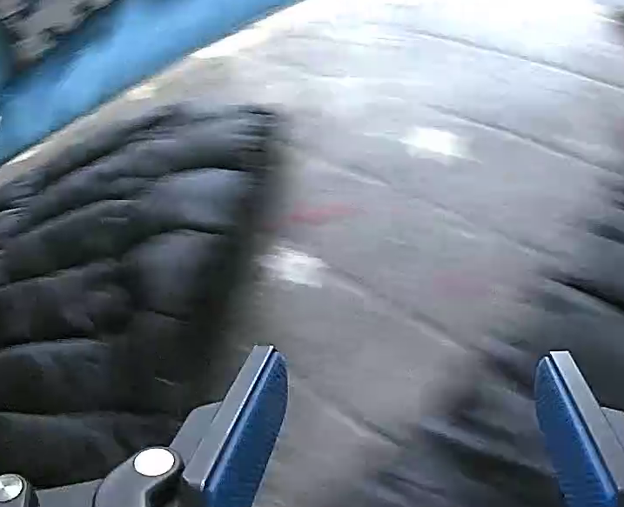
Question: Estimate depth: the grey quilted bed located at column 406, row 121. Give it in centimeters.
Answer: 29.1 cm

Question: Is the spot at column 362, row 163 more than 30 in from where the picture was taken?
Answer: no

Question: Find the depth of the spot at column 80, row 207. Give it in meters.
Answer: 0.350 m

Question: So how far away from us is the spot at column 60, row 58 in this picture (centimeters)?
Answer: 120.6 cm

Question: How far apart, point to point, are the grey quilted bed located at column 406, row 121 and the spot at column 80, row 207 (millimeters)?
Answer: 230 mm

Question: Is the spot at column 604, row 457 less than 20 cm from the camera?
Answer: yes

